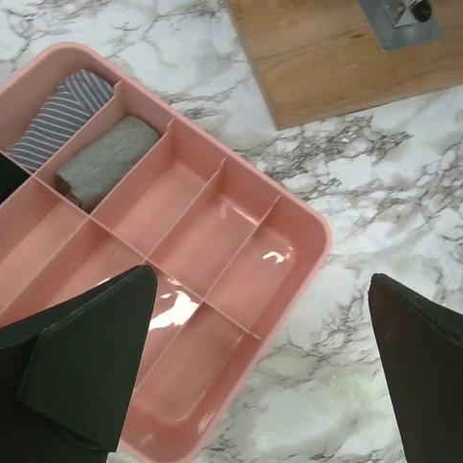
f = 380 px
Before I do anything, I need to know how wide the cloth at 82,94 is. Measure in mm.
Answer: I'd put it at 37 millimeters.
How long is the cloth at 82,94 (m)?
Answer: It measures roughly 0.103 meters.
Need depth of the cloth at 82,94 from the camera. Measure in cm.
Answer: Somewhere near 34.2 centimeters.
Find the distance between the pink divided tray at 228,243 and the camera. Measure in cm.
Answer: It's roughly 39.7 centimeters from the lens.
